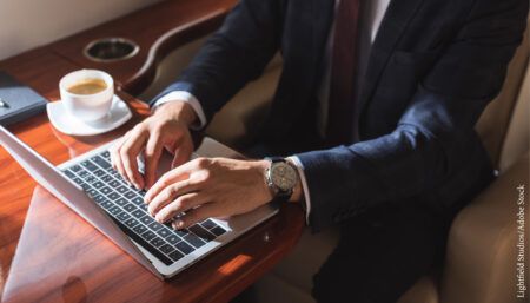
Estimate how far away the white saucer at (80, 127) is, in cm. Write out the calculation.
Edge pixels: (49, 120), (132, 112)
Physical span ≈ 15.2 cm
Apparent span = √((132 − 49)² + (120 − 112)²) = 83 px
Focal length ≈ 640 px
Depth = focal length × physical span ÷ apparent span = 640 × 15.2 ÷ 83 = 117.2 cm
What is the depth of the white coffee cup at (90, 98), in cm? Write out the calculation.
Edge pixels: (59, 94), (114, 94)
Physical span ≈ 9.7 cm
Apparent span = 114 − 59 = 55 px
Depth = focal length × physical span ÷ apparent span = 640 × 9.7 ÷ 55 = 112.9 cm
